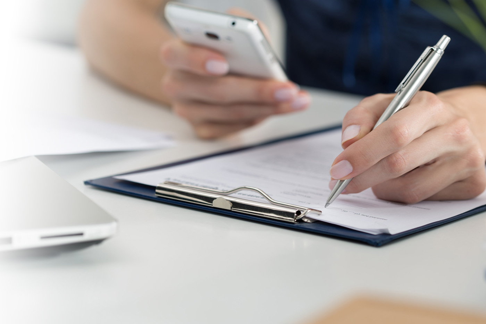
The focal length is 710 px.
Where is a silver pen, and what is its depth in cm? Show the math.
Pixel: (404, 93)
Edges: (325, 205), (445, 35)
Size in pixels = √((445 − 325)² + (205 − 35)²) = 208 px
Actual size ≈ 13.0 cm
Distance from the camera = focal length × actual size / size in pixels = 710 × 13.0 / 208 = 44.4 cm
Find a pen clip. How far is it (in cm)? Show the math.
Pixel: (413, 69)
Edges: (396, 92), (430, 47)
Size in pixels = √((430 − 396)² + (92 − 47)²) = 56 px
Actual size ≈ 3.6 cm
Distance from the camera = focal length × actual size / size in pixels = 710 × 3.6 / 56 = 45.6 cm
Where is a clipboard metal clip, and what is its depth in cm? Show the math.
Pixel: (235, 201)
Edges: (156, 187), (319, 213)
Size in pixels = √((319 − 156)² + (213 − 187)²) = 165 px
Actual size ≈ 10.1 cm
Distance from the camera = focal length × actual size / size in pixels = 710 × 10.1 / 165 = 43.5 cm
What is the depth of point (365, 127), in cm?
43.9
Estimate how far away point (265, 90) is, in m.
0.618
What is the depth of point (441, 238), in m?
0.407
